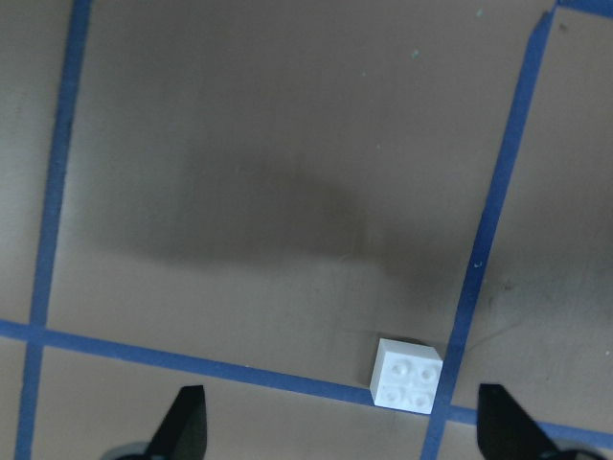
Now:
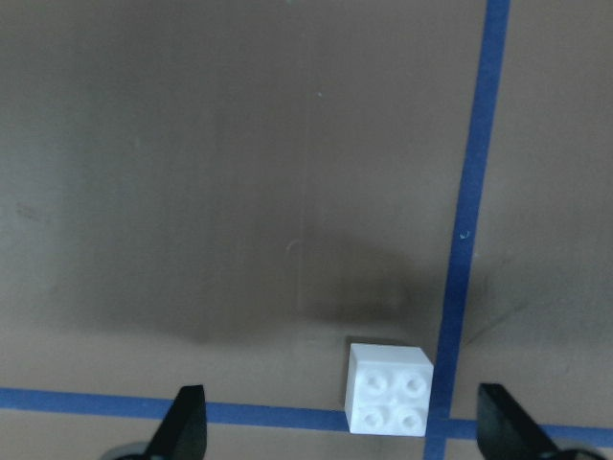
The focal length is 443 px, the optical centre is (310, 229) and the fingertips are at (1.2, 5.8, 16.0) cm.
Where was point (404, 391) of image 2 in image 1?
[419, 378]
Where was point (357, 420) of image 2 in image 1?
[381, 395]
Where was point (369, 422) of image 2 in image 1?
[389, 398]
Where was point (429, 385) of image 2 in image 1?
[438, 376]
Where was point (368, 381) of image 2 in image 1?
[392, 368]
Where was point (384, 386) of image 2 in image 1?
[404, 373]
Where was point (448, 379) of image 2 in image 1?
[453, 374]
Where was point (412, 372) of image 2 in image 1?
[426, 365]
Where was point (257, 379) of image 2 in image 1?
[304, 357]
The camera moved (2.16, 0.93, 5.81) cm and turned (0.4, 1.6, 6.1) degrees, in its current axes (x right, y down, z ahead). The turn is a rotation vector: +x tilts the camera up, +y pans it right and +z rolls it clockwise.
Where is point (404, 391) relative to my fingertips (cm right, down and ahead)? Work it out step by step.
Same point in image 1: (419, 378)
Lens distortion: small
Without the rotation = (419, 378) rotated by (-0.4, -1.6, -6.1) degrees = (421, 369)
Disparity in y = 369 - 391 = -22 px
Pixels from centre = 369 - 229 = 140 px
Depth = (focal length × move down - pixels from centre × move ahead) / disparity = (443 × 0.93 - 140 × 5.81) / (-22) = (411.99 - 813.4) / (-22) = -401.41 / (-22) = 18.2 cm
Right of the camera = (x - centre x) × depth / focal length = (404 - 310) × 18.2 / 443 = 3.9 cm
Down from the camera = (y - centre y) × depth / focal length = (391 - 229) × 18.2 / 443 = 6.7 cm
From the fingertips = (right, down, depth) - fingertips = (3.9, 6.7, 18.2) - (1.2, 5.8, 16.0) = (2.7, 0.9, 2.2) cm
Would the fingertips close on that exact spot? no
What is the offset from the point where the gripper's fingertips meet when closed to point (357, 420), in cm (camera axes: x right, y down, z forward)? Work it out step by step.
Same point in image 1: (381, 395)
Lens distortion: small
Without the rotation = (381, 395) rotated by (-0.4, -1.6, -6.1) degrees = (386, 390)
Disparity in y = 390 - 420 = -30 px
Pixels from centre = 390 - 229 = 161 px
Depth = (focal length × move down - pixels from centre × move ahead) / disparity = (443 × 0.93 - 161 × 5.81) / (-30) = (411.99 - 935.41) / (-30) = -523.42 / (-30) = 17.4 cm
Right of the camera = (x - centre x) × depth / focal length = (357 - 310) × 17.4 / 443 = 1.8 cm
Down from the camera = (y - centre y) × depth / focal length = (420 - 229) × 17.4 / 443 = 7.5 cm
From the fingertips = (right, down, depth) - fingertips = (1.8, 7.5, 17.4) - (1.2, 5.8, 16.0) = (0.6, 1.7, 1.4) cm
Would the fingertips close on that exact spot? maybe
